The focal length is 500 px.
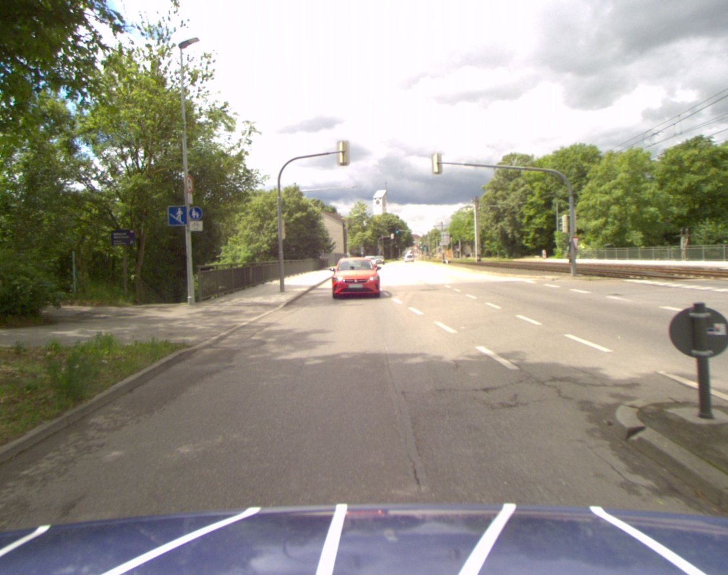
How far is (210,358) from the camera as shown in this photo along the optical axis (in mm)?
8418

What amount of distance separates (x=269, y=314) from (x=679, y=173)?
5966 centimetres

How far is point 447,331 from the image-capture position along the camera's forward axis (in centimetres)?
1188

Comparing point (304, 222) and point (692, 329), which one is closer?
point (692, 329)

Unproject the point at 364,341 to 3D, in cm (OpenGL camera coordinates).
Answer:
(-3, -114, -1076)

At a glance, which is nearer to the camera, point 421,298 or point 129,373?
point 129,373

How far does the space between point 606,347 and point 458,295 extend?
12991mm

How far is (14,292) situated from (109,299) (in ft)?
17.2

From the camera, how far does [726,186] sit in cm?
5619

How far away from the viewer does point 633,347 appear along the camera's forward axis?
30.8 feet

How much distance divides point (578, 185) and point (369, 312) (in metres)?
67.0

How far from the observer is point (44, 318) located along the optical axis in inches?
493

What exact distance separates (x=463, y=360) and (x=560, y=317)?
255 inches

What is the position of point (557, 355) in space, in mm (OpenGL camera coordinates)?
(3288, -1146, -8792)

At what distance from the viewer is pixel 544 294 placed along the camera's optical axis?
21643mm

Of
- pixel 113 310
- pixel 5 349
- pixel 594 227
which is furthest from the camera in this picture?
pixel 594 227

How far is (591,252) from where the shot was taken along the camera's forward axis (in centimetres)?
6036

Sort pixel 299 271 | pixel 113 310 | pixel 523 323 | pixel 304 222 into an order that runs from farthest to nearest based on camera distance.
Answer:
pixel 304 222 > pixel 299 271 > pixel 113 310 > pixel 523 323

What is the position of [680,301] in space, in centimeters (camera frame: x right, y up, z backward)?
(981, -39, -1602)

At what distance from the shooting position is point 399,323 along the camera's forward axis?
44.7 ft

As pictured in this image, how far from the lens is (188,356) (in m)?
8.33

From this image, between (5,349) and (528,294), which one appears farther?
(528,294)

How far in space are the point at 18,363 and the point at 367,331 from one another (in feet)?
24.4
